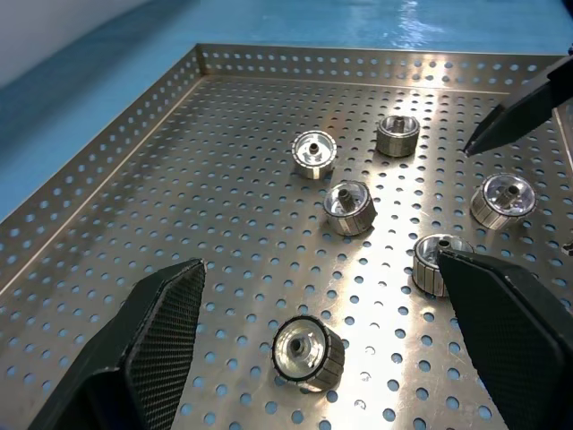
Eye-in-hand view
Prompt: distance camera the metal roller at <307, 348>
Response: approx. 18.7 centimeters

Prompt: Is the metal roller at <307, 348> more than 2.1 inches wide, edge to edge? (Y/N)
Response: N

